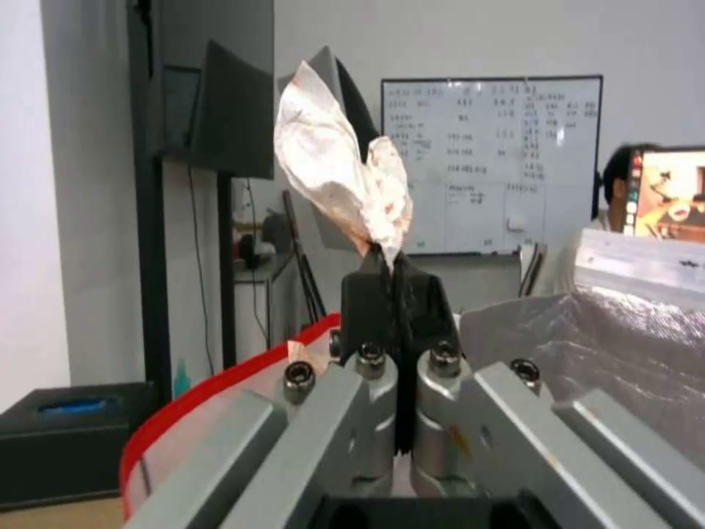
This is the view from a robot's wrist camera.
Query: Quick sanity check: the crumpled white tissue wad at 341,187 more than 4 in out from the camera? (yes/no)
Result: yes
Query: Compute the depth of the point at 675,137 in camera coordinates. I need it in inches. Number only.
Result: 109.7
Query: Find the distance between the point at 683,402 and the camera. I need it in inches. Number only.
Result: 7.4
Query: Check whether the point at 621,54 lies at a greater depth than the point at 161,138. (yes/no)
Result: yes
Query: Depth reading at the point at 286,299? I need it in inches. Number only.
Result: 104.9
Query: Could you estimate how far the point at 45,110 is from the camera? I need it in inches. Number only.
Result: 23.9
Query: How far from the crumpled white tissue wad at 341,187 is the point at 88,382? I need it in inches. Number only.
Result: 32.0
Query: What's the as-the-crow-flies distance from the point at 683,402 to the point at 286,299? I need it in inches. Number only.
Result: 101.1
